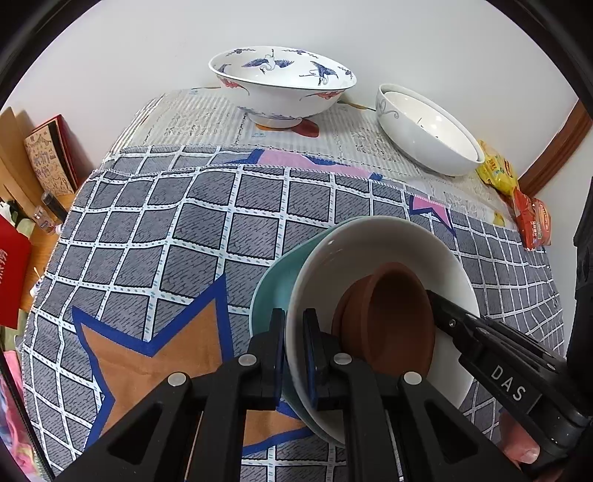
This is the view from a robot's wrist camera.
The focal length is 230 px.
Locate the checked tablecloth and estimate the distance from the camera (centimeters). (x=185, y=230), 15.5 cm
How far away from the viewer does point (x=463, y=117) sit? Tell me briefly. That's 31.5 cm.
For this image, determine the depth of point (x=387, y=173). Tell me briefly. The camera is 25.1 cm from point (x=387, y=173).
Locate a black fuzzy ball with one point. I don't see a black fuzzy ball.
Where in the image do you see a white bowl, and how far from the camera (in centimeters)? (x=371, y=256), 13.3 cm
